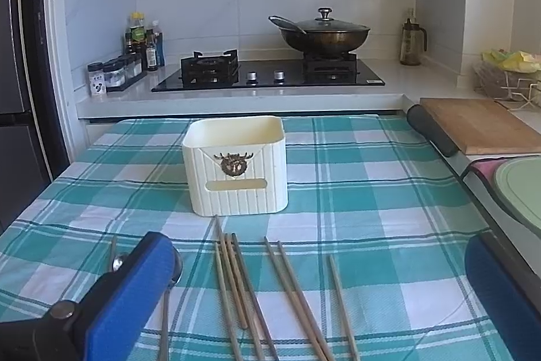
Operator: What is the true 3D distance from the cream ribbed bin at (x=232, y=158) to the wooden board at (x=482, y=127)? No need to be exact. Write numbers in words.
Robot: fifty-two centimetres
Operator: Tell me how wide the cream ribbed bin is. No need to be exact. Write numbers in words.
Robot: sixteen centimetres
